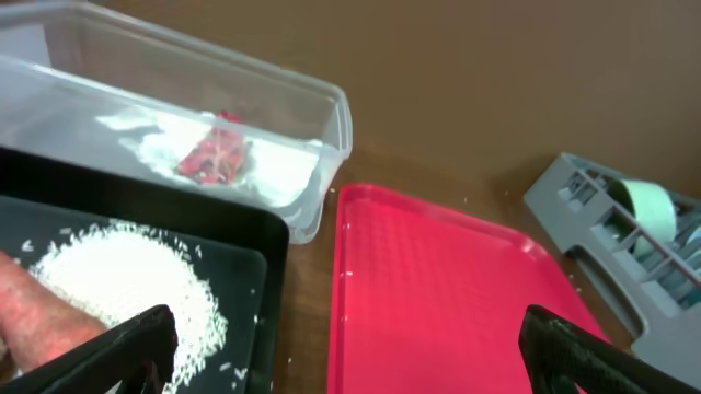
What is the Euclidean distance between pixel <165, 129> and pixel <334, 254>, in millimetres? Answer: 178 millimetres
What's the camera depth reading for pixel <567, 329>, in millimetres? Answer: 77 millimetres
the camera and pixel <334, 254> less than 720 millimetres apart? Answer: Yes
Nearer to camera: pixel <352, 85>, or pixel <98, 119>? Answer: Pixel <98, 119>
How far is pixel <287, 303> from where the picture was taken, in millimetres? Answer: 285 millimetres
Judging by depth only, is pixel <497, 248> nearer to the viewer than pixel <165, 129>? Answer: No
